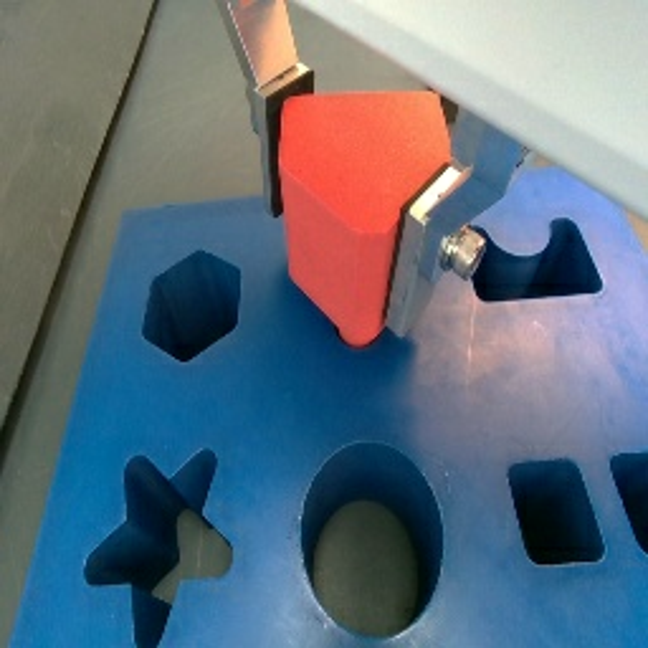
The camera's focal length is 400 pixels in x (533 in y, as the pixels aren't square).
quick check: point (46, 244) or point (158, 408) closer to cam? Point (158, 408).
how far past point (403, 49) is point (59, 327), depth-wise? 155 millimeters.
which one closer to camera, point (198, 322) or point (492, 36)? Point (492, 36).
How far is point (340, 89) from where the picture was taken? 312 millimeters.
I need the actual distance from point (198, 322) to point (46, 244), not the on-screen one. 121 millimeters.
